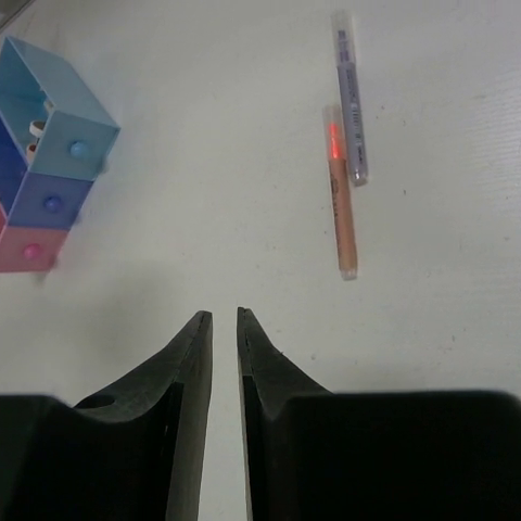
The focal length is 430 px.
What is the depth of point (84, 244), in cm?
50.2
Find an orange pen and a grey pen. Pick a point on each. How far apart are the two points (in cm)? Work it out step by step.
Orange pen: pixel (344, 233), depth ≈ 28.3 cm
Grey pen: pixel (342, 29), depth ≈ 29.4 cm
Difference across the image ≈ 14.2 cm
Depth difference = 29.4 - 28.3 = 1.1 cm
Straight-line distance = √(difference across the image² + depth difference²) = √(14.2² + 1.1²) = 14.2 cm
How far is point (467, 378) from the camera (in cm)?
24.2
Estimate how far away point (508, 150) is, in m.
0.23
